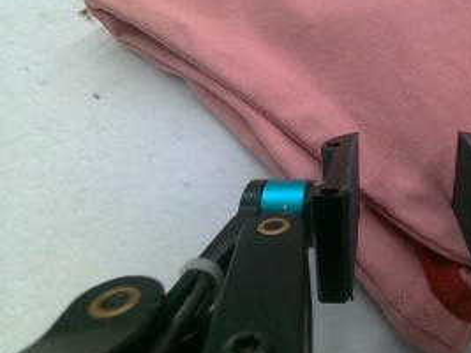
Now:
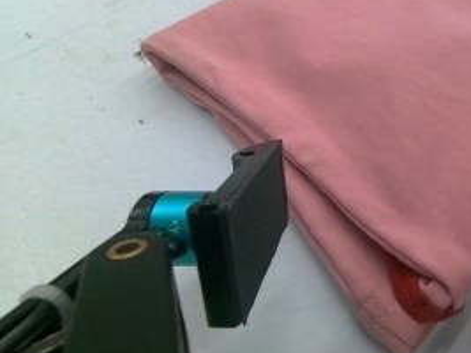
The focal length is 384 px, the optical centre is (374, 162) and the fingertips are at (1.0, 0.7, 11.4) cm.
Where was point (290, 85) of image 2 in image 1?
[281, 43]
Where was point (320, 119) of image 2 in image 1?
[322, 83]
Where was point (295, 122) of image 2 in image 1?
[293, 89]
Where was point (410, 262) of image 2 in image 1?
[446, 252]
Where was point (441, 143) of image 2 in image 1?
[470, 103]
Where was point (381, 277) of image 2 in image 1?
[415, 272]
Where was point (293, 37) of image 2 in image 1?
out of view
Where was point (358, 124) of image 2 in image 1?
[370, 86]
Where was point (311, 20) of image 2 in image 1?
out of view
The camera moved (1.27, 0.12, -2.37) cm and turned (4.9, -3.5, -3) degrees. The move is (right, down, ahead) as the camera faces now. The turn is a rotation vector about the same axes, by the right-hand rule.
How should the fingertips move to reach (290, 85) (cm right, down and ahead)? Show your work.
Same point in image 1: (281, 43)
Lens distortion: small
With the camera's turn undone = (281, 43) rotated by (-4.9, 3.5, 3) degrees = (313, 75)
Parallax in x = 313 − 290 = 23 px
Pixels from centre = 313 − 374 = -61 px
Depth = (focal length × move right − pixels from centre × move ahead) ÷ parallax = (384 × 1.27 − (-61) × (-2.37)) ÷ 23 = (487.68 − 144.57) ÷ 23 = 343.11 ÷ 23 = 14.9 cm
Right of the camera = (x − centre x) × depth ÷ focal length = (290 − 374) × 14.9 ÷ 384 = -3.3 cm
Down from the camera = (y − centre y) × depth ÷ focal length = (85 − 162) × 14.9 ÷ 384 = -3.0 cm
From the fingertips = (right, down, depth) − fingertips = (-3.3, -3.0, 14.9) − (1.0, 0.7, 11.4) = (-4.3, -3.7, 3.5) cm
Would closing now pinch that exact spot? no
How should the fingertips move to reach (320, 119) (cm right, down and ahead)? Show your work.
Same point in image 1: (322, 83)
Lens distortion: small
With the camera's turn undone = (322, 83) rotated by (-4.9, 3.5, 3) degrees = (350, 115)
Parallax in x = 350 − 320 = 30 px
Pixels from centre = 350 − 374 = -24 px
Depth = (focal length × move right − pixels from centre × move ahead) ÷ parallax = (384 × 1.27 − (-24) × (-2.37)) ÷ 30 = (487.68 − 56.88) ÷ 30 = 430.8 ÷ 30 = 14.4 cm
Right of the camera = (x − centre x) × depth ÷ focal length = (320 − 374) × 14.4 ÷ 384 = -2.0 cm
Down from the camera = (y − centre y) × depth ÷ focal length = (119 − 162) × 14.4 ÷ 384 = -1.6 cm
From the fingertips = (right, down, depth) − fingertips = (-2.0, -1.6, 14.4) − (1.0, 0.7, 11.4) = (-3.0, -2.3, 3.0) cm
Would closing now pinch that exact spot? no
